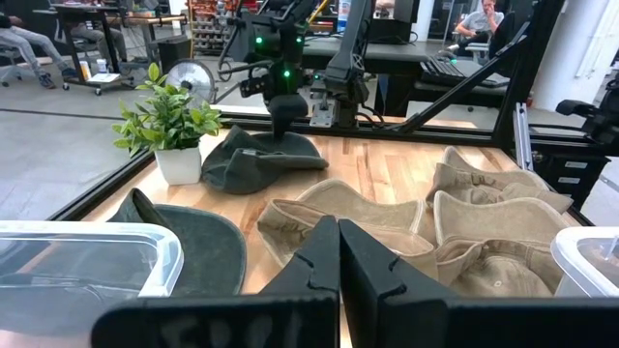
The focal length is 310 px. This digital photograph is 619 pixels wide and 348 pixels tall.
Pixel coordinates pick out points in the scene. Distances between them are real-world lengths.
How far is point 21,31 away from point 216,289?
423.1 centimetres

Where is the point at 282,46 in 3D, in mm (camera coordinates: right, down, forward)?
(-45, -200, 481)

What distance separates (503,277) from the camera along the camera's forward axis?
0.324 meters

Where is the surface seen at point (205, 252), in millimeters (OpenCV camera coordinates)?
(-118, 84, 345)

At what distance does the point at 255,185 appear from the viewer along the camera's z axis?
462 mm

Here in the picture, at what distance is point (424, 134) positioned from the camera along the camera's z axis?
645 mm

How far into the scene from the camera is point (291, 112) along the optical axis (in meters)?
0.514

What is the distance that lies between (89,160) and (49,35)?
87.65 inches

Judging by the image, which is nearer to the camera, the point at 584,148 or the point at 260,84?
the point at 260,84

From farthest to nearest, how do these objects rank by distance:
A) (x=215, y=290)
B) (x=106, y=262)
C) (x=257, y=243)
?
(x=257, y=243)
(x=215, y=290)
(x=106, y=262)

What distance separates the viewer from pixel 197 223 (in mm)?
376

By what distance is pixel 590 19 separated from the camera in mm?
3305

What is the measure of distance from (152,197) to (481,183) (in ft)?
1.593

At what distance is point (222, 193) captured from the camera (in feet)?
1.477

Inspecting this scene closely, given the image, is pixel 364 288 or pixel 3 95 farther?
pixel 3 95

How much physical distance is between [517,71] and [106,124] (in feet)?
8.882

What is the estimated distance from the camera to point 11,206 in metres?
1.636

